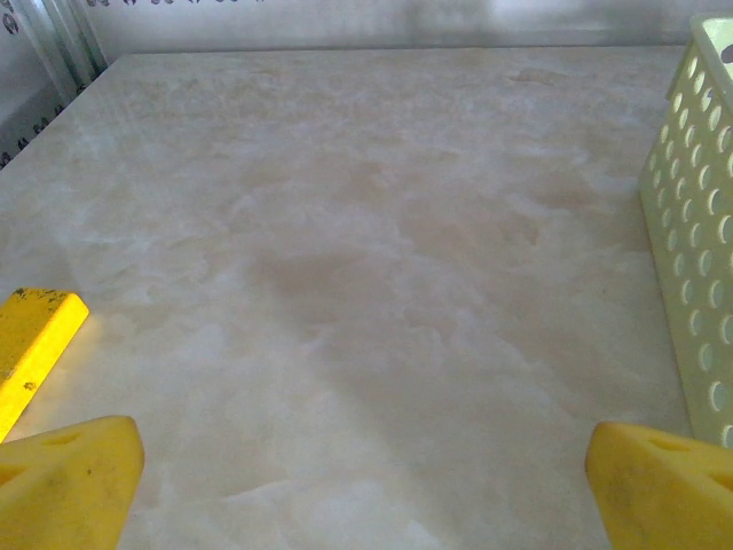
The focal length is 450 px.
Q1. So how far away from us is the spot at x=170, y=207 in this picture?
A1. 257 millimetres

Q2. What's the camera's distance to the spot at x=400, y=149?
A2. 284 millimetres

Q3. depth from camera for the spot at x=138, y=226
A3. 248 millimetres

